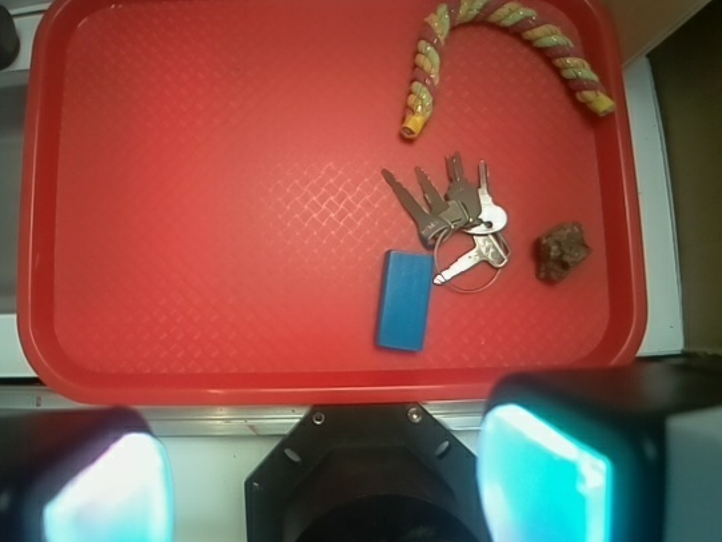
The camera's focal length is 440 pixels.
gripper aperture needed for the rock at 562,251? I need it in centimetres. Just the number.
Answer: 3.5
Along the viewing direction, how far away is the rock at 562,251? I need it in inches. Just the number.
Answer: 11.2
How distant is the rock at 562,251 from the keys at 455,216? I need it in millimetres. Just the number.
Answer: 73
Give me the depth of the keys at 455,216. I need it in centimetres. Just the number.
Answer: 29.6
